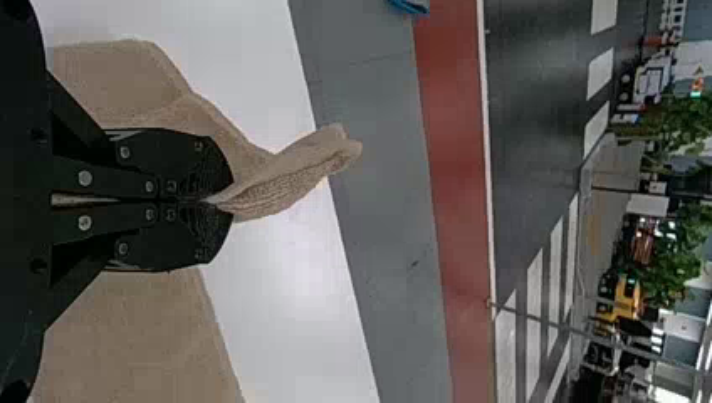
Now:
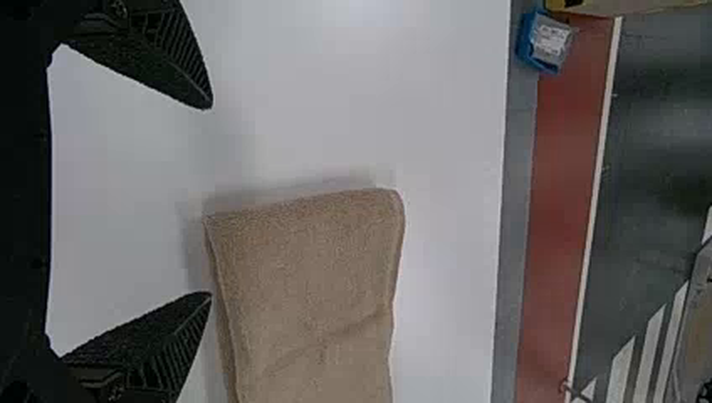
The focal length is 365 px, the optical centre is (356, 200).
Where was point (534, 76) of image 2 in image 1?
[408, 21]
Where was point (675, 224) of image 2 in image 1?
[560, 144]
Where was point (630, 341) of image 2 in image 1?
[539, 253]
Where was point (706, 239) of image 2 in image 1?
[586, 154]
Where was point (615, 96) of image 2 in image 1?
[488, 32]
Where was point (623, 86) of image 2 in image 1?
[494, 23]
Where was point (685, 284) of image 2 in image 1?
[576, 196]
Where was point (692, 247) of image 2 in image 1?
[576, 163]
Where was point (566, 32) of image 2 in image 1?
out of view
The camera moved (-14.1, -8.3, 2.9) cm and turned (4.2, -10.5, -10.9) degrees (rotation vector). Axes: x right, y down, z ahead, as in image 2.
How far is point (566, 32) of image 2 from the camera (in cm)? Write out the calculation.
In image 1: out of view, so can't triangulate
Depth by eye ~ 169.1 cm
